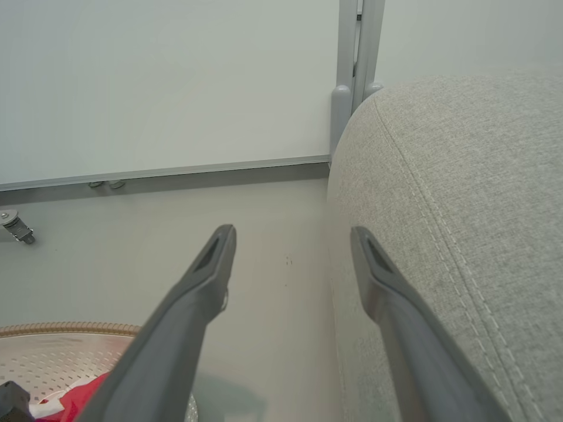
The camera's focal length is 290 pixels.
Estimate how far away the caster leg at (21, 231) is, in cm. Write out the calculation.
Real span ≈ 6.1 cm
Endpoints: (11, 221), (32, 243)
Span in the image = √((32 − 11)² + (243 − 221)²) = 30 px
Depth = focal length × real span ÷ span in the image = 290 × 6.1 ÷ 30 = 59.0 cm
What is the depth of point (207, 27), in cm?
49.4
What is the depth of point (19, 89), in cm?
54.0
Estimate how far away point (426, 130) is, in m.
0.217
